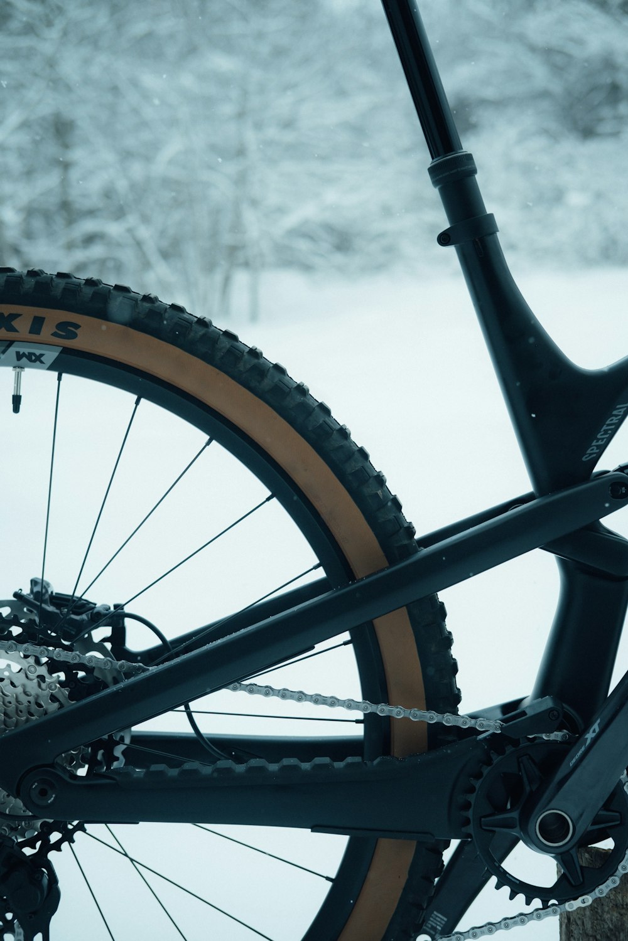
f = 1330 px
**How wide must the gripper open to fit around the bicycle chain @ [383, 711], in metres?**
0.007 m

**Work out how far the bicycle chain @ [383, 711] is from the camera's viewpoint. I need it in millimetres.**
1051 mm

